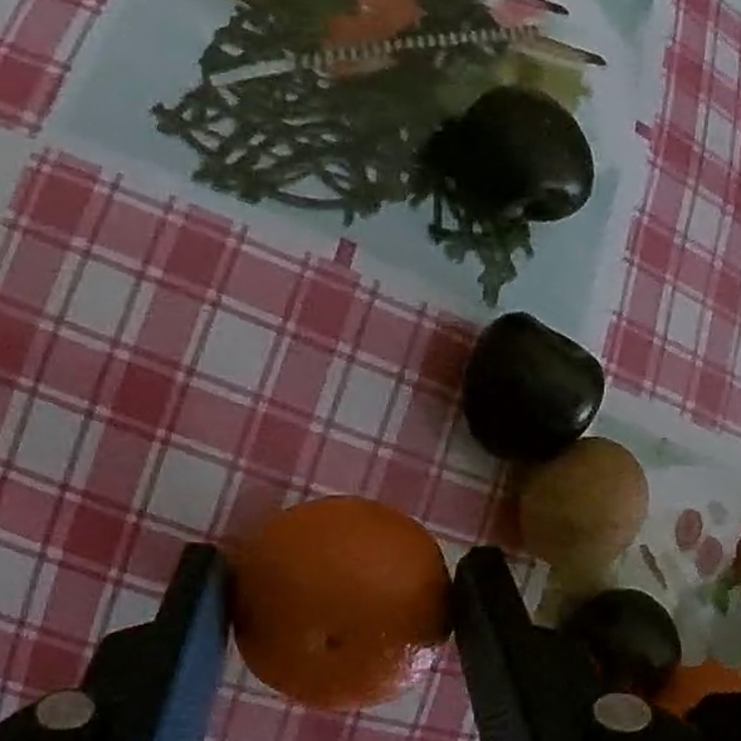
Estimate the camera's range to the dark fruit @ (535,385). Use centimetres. 13.4cm
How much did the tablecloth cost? The photo can't tell us its price.
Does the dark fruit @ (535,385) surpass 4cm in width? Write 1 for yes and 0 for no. 0
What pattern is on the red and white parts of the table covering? They have a checked pattern of crossing bands and thin lines.
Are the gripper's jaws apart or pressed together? The jaws are apart, with a round orange object between them.
